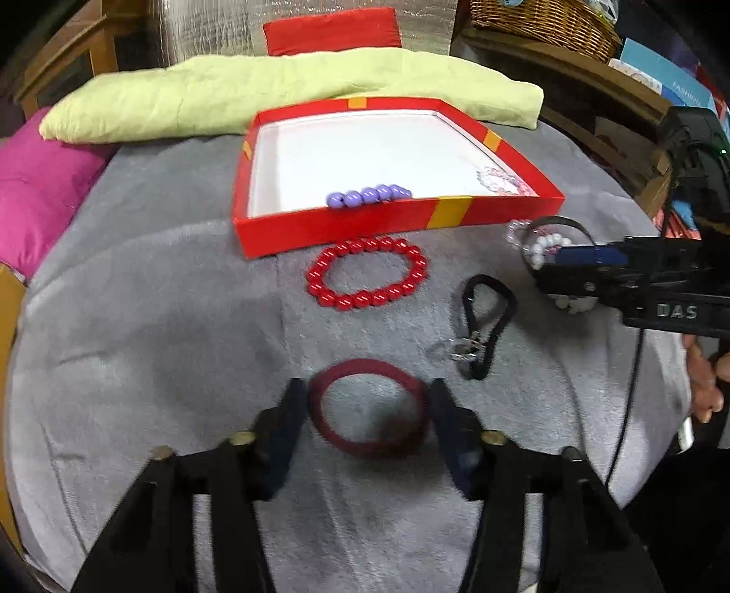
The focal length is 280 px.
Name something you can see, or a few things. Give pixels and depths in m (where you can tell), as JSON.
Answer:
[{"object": "dark red bangle", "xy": [369, 444]}, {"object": "red box", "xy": [365, 223], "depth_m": 0.171}, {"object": "grey blanket", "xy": [159, 319], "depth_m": 0.141}]

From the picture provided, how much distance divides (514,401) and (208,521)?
16.3 cm

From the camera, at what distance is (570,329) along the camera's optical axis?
149mm

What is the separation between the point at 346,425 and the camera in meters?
0.119

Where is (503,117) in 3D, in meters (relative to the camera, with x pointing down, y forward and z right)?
(-0.357, 0.372, 0.253)

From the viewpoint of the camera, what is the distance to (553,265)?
138mm

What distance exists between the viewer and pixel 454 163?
0.243 metres

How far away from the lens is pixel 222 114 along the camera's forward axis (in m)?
0.267

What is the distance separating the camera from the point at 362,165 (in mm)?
230

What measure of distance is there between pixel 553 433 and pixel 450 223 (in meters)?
0.153

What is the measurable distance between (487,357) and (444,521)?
8.1 centimetres

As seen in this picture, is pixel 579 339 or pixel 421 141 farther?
pixel 421 141

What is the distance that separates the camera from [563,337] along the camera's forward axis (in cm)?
14.5

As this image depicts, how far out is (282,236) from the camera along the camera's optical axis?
16.3 cm

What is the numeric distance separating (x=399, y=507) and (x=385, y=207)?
16.1 centimetres

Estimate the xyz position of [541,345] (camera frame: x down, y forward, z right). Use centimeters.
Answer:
(1.9, 14.2, 10.4)

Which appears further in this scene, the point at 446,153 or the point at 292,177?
the point at 446,153

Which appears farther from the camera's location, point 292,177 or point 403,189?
point 292,177
